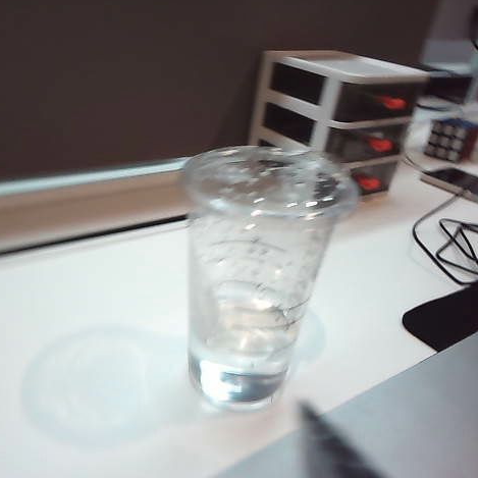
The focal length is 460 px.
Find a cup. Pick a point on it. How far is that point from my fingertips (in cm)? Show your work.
Where the fingertips would meet: pixel (132, 420), depth: about 9.5 cm
Cup: pixel (263, 275), depth: about 23.6 cm
Forward = object depth - fingertip depth = 23.6 - 9.5 = 14.1 cm
Right of the fingertips: about 5.3 cm
Down from the fingertips: about -1.7 cm
Distance = sqrt(forward^2 + right^2 + down^2) = sqrt(14.1^2 + 5.3^2 + (-1.7)^2) = 15.2 cm
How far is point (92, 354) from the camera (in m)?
0.328
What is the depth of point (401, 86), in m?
0.520
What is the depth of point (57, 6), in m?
0.472
